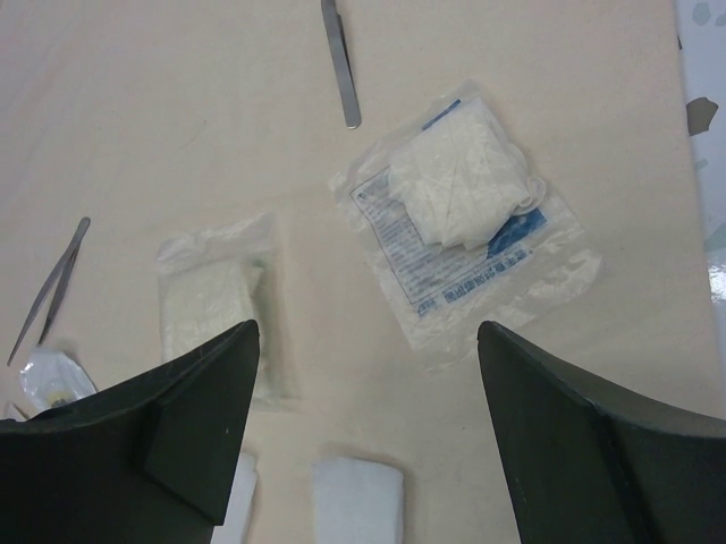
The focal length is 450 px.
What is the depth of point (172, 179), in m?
0.34
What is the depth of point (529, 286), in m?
0.22
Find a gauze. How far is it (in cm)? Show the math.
Location: (459, 180)
Endpoints: (410, 217), (509, 144)
Size in pixels = sqrt((509 - 410)**2 + (217 - 144)**2) = 123 px
Physical size ~ 6.2 cm
Distance = focal length * physical size / size in pixels = 450 * 6.2 / 123 = 22.7 cm
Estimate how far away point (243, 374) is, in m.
0.13
